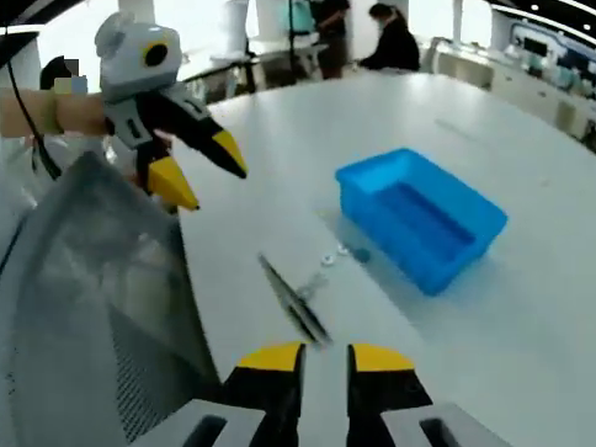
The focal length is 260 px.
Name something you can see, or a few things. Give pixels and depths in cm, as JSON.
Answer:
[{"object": "tweezers", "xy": [292, 297], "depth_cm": 23.9}]

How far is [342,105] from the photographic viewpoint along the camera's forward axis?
0.60 meters

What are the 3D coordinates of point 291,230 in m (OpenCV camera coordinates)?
(-0.008, 0.009, 0.302)

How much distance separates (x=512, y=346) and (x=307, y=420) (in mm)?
198

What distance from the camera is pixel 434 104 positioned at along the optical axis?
2.027ft

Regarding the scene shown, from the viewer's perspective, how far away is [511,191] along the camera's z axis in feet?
1.05

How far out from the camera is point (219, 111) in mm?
655

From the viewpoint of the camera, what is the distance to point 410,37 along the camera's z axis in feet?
4.92

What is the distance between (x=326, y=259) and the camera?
0.877 feet

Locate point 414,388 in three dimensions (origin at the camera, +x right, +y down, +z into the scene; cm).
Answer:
(3.5, 5.2, 6.4)

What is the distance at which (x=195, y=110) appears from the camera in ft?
0.70

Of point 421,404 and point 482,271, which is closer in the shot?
point 421,404

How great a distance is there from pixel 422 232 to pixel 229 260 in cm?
22.0

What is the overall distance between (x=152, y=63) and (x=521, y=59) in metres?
6.09

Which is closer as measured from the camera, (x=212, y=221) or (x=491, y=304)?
(x=491, y=304)

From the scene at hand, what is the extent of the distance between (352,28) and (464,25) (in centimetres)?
296.5

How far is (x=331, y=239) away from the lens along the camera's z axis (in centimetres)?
28.7

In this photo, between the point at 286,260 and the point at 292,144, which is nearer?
the point at 286,260
